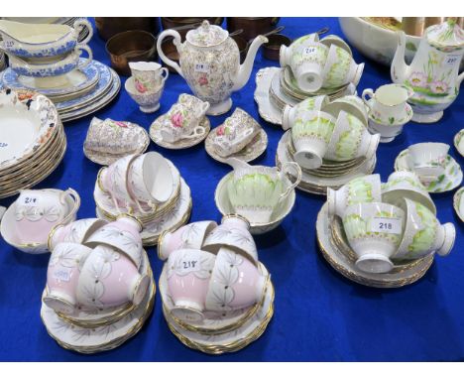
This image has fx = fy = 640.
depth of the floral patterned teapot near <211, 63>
Approximately 110 cm.

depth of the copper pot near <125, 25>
Approximately 138 cm.

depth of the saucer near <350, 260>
Approximately 89 cm.

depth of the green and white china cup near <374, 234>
Approximately 83 cm.

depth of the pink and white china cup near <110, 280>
Approximately 78 cm.

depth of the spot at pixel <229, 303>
Approximately 78 cm.

